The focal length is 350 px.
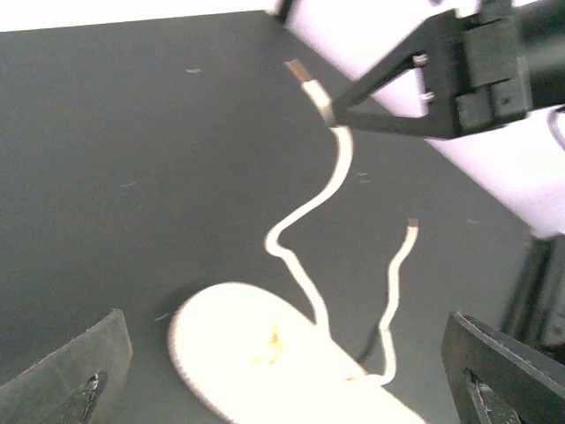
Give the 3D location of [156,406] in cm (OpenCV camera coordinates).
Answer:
(-9.7, 14.7, 26.4)

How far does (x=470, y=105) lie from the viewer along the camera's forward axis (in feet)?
0.55

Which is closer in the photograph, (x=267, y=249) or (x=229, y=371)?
(x=229, y=371)

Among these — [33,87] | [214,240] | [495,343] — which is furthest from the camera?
[33,87]

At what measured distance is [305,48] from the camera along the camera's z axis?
2.322 ft

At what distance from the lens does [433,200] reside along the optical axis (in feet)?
1.80

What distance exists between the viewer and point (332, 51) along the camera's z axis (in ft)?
2.49

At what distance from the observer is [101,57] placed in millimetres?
476

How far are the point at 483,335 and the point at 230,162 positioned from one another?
394mm

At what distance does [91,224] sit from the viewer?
1.088 ft

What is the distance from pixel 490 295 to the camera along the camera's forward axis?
1.532ft

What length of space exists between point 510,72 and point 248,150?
13.68 inches

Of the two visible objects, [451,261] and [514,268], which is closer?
[451,261]

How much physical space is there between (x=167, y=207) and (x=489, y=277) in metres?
0.44

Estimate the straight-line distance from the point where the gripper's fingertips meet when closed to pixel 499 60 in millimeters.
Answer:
157

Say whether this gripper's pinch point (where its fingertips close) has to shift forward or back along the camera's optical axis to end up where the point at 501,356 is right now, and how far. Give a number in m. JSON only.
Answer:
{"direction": "back", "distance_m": 0.026}

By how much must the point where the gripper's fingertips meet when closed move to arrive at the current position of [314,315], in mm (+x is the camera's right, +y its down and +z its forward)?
(32, 71, 261)

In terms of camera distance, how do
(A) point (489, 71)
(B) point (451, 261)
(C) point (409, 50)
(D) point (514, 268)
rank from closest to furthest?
(A) point (489, 71) < (C) point (409, 50) < (B) point (451, 261) < (D) point (514, 268)

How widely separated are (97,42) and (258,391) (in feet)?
1.67

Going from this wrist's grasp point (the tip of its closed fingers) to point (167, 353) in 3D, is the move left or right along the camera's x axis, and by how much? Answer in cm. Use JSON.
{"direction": "left", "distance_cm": 9.7}

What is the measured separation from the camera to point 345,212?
463 millimetres

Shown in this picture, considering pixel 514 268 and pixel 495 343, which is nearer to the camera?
pixel 495 343

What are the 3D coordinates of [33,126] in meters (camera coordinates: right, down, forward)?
(-0.272, -0.096, 0.373)

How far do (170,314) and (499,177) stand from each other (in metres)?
0.63

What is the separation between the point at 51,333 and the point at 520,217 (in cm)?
69.9

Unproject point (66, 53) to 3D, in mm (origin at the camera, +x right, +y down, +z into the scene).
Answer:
(-289, -215, 458)

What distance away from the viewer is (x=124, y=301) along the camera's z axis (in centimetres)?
30.1
